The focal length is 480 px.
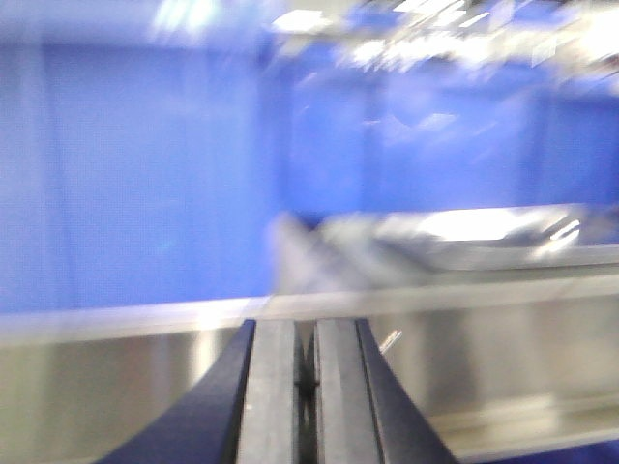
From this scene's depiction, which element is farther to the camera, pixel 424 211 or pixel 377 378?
pixel 424 211

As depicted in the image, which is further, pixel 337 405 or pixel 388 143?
pixel 388 143

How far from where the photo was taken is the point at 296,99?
0.500 m

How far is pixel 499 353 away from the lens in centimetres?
27.4

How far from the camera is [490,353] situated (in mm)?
273

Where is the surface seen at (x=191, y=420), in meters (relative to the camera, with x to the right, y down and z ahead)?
(-0.016, 0.032, 0.073)

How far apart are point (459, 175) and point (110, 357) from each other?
1.528 ft

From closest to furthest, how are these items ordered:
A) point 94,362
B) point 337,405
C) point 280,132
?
point 337,405 → point 94,362 → point 280,132

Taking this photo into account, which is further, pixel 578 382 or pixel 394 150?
pixel 394 150

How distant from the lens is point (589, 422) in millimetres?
288

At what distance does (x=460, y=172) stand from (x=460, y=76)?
11.2 cm

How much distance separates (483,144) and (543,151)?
88 mm

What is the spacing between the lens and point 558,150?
0.600 meters

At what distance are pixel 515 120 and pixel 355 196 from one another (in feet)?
0.695

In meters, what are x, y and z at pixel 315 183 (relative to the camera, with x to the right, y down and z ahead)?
(0.020, -0.031, 0.540)

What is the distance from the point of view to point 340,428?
0.075 metres

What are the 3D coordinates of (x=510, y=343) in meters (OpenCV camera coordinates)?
(0.122, 0.076, 0.275)

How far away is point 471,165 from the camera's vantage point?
1.887 ft

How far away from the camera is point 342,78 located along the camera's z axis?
510 mm

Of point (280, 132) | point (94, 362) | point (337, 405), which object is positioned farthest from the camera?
point (280, 132)

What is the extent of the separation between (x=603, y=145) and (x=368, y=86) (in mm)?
331

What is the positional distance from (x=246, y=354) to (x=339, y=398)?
0.071ft

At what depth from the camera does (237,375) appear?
0.086 m
